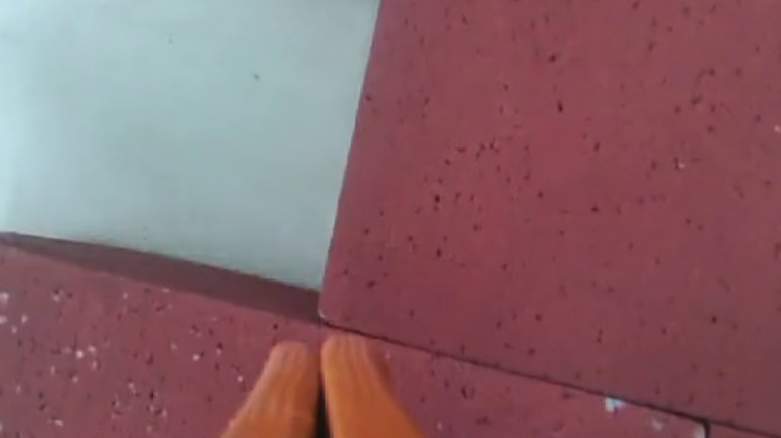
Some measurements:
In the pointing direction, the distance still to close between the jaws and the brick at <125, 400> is 0.11 m.
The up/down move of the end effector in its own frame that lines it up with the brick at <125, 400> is 0.08 m down.
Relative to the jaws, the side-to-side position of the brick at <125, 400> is 0.06 m left.
